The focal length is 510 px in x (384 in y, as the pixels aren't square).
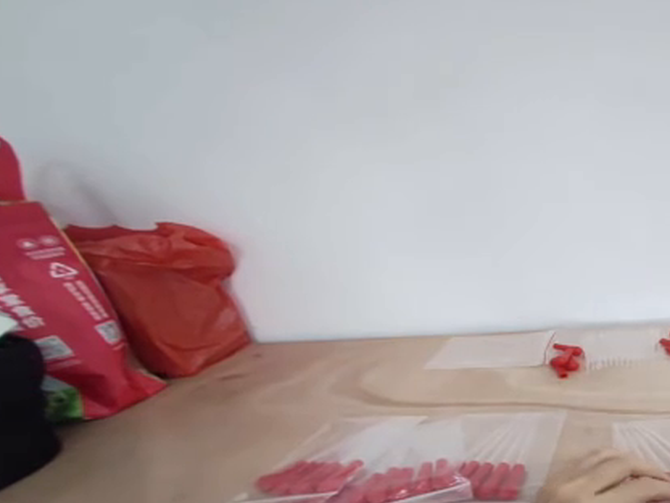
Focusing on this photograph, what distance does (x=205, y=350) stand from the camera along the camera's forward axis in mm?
796

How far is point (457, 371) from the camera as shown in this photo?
56.7 centimetres

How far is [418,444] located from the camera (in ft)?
1.398

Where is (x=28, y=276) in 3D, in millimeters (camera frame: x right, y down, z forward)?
(-258, 45, 699)

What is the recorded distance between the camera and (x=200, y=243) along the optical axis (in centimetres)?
76.3

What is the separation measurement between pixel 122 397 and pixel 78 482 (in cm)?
15.6

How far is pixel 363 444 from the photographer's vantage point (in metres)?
0.454

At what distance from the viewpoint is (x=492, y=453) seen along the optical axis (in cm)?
38.0

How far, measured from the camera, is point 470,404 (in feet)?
1.578

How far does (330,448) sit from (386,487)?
10.8 centimetres

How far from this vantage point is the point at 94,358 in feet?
2.278

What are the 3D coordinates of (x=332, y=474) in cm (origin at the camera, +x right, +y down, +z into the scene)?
(-1.2, 22.0, 40.7)

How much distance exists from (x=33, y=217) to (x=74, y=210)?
0.191 metres

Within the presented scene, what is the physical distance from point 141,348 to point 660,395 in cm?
59.3

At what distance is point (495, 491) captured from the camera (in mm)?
329

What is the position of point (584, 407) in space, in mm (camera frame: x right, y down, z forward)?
(197, 181, 410)
